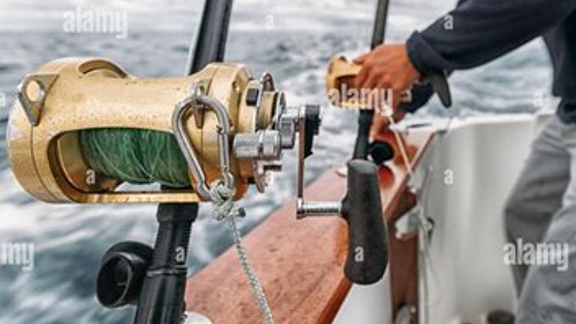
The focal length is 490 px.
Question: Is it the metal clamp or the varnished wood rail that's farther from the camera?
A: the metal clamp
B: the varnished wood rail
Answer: B

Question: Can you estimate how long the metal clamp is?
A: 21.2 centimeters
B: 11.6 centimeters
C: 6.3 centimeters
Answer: C

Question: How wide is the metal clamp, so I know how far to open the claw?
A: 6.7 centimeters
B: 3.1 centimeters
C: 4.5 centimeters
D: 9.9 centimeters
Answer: B

